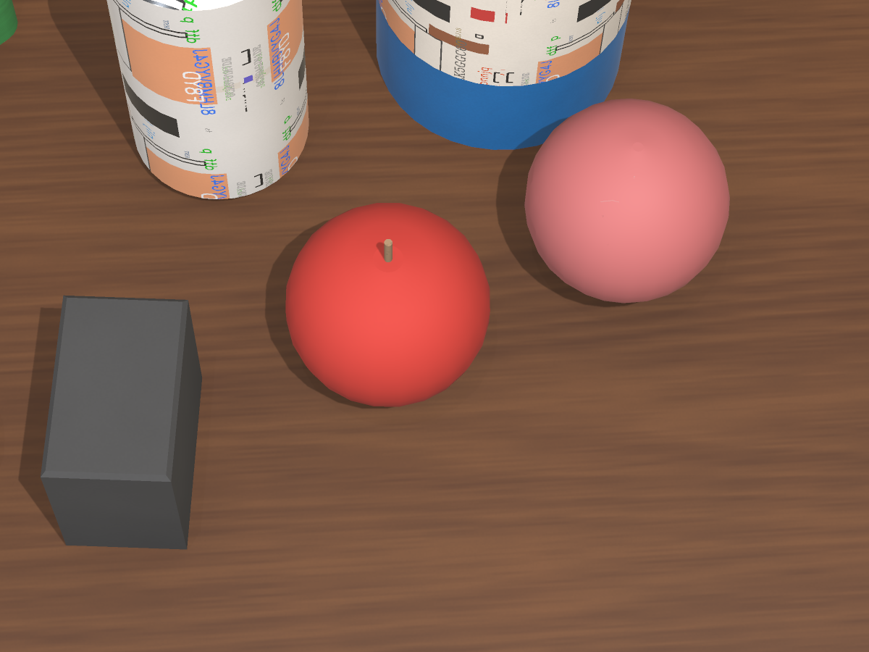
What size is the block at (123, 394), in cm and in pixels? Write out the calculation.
Real size: about 8.1 cm
Edges: (110, 546), (132, 297)
Size in pixels = sqrt((132 - 110)^2 + (546 - 297)^2) = 250 px
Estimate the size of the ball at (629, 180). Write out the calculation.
Real size: about 6.5 cm
Edges: (615, 301), (640, 99)
Size in pixels = sqrt((640 - 615)^2 + (301 - 99)^2) = 204 px
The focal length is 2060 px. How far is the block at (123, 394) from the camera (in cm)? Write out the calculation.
Distance from the camera = focal length * real size / size in pixels = 2060 * 8.1 / 250 = 66.7 cm
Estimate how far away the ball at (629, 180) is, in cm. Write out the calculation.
Distance from the camera = focal length * real size / size in pixels = 2060 * 6.5 / 204 = 65.6 cm
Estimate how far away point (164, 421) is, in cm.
60.8
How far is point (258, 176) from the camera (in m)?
0.70
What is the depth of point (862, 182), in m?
0.72
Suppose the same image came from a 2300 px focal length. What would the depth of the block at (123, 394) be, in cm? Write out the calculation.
Distance from the camera = focal length * real size / size in pixels = 2300 * 8.1 / 250 = 74.5 cm
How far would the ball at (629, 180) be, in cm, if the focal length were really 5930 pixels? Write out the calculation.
Distance from the camera = focal length * real size / size in pixels = 5930 * 6.5 / 204 = 188.9 cm
